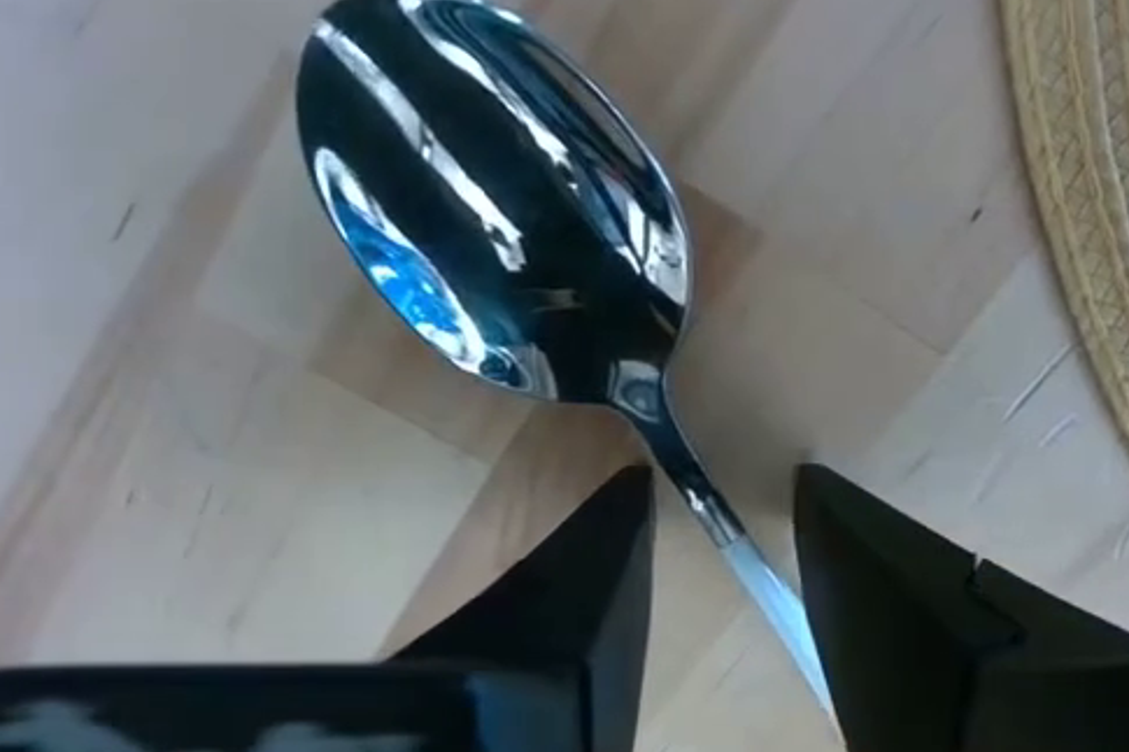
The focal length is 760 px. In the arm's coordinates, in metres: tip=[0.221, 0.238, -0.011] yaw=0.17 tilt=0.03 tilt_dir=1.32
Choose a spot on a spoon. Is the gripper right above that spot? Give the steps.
Spoon: at (492, 182)
Going straight down, the gripper lands at: (740, 505)
Offset right in the image: about -0.028 m
Offset up in the image: about 0.046 m
Image right, in the arm's axes = (cos(yaw), sin(yaw)) = (cos(0.17), sin(0.17)) = (0.986, 0.169)
Image up, in the arm's axes = (-sin(yaw), cos(yaw)) = (-0.169, 0.986)
Move = offset right * image right + offset up * image up = -0.028 * (0.986, 0.169) + 0.046 * (-0.169, 0.986) = (-0.035, 0.041) m
Goal = tip + move = (0.221, 0.238) + (-0.035, 0.041) = (0.186, 0.279) m
Length of the move = sqrt((-0.035)^2 + 0.041^2) = 0.054 m
Lined up (within 0.02 m)? 0.054 >= 0.02, so no
